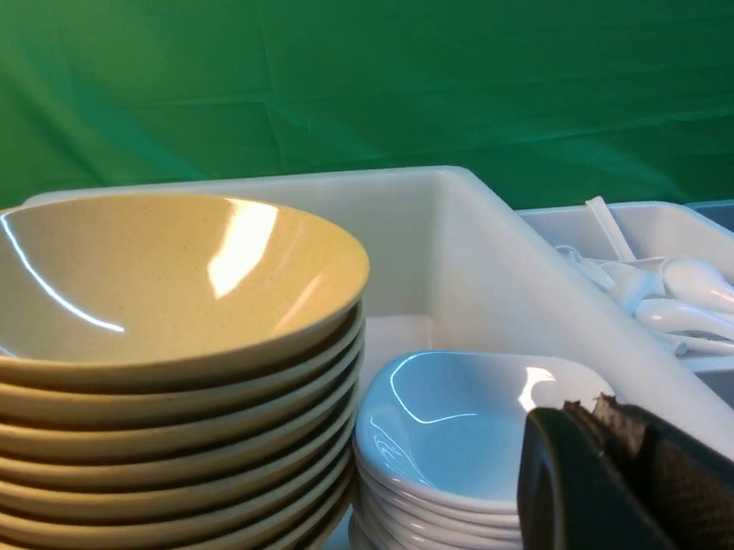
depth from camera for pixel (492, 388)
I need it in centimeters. about 38.3 centimeters
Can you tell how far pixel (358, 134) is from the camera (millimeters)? about 698 millimeters
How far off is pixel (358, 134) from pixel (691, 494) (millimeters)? about 632 millimeters
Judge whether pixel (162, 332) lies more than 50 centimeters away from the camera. no
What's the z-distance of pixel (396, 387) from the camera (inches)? about 14.5 inches
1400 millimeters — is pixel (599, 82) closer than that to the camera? yes
